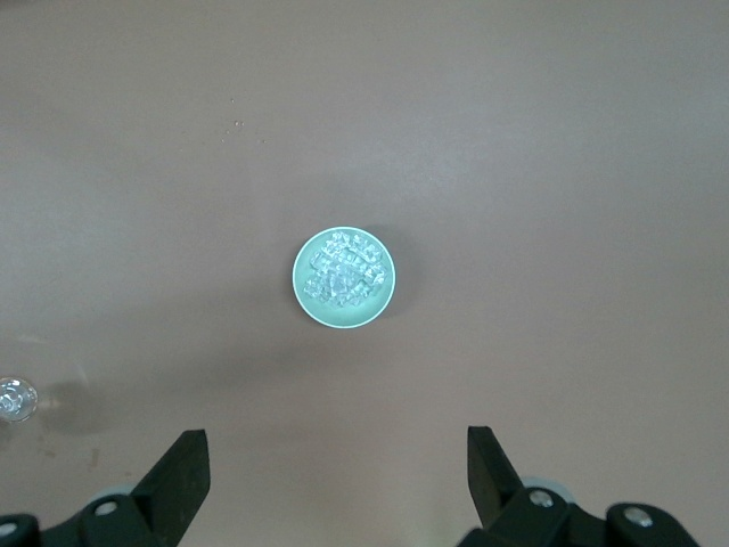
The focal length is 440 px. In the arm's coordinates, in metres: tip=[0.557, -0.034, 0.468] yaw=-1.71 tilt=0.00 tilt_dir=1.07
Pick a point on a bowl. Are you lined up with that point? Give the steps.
Bowl: pixel (308, 294)
Spot straight below the gripper: (357, 282)
Gap right in the picture ≈ -0.067 m
Gap up in the picture ≈ -0.014 m
Picture right, in the arm's axes = (cos(yaw), sin(yaw)) = (cos(-1.71), sin(-1.71)) = (-0.139, -0.990)
Picture up, in the arm's axes = (-sin(yaw), cos(yaw)) = (0.990, -0.139)
Move = gap right × picture right + gap up × picture up = -0.067 × (-0.139, -0.990) + (-0.014) × (0.990, -0.139) = (-0.005, 0.068) m
New position = tip + move = (0.557, -0.034) + (-0.005, 0.068) = (0.552, 0.034) m
Length of the move = √((-0.005)² + 0.068²) = 0.068 m
Lined up (within 0.02 m)? 0.068 ≥ 0.02, so no
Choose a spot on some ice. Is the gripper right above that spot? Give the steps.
Ice: pixel (343, 274)
Spot straight below the gripper: (357, 282)
Gap right in the picture ≈ -0.019 m
Gap up in the picture ≈ 0.012 m
Picture right, in the arm's axes = (cos(yaw), sin(yaw)) = (cos(-1.71), sin(-1.71)) = (-0.139, -0.990)
Picture up, in the arm's axes = (-sin(yaw), cos(yaw)) = (0.990, -0.139)
Move = gap right × picture right + gap up × picture up = -0.019 × (-0.139, -0.990) + 0.012 × (0.990, -0.139) = (0.015, 0.017) m
New position = tip + move = (0.557, -0.034) + (0.015, 0.017) = (0.572, -0.017) m
Length of the move = √(0.015² + 0.017²) = 0.023 m
Lined up (within 0.02 m)? 0.023 ≥ 0.02, so no
